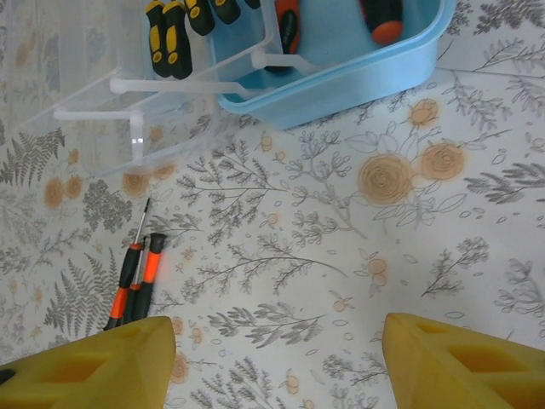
Which is closer to your fingertips, the box located at (341, 72) or the orange screwdrivers located at (128, 266)?
the box

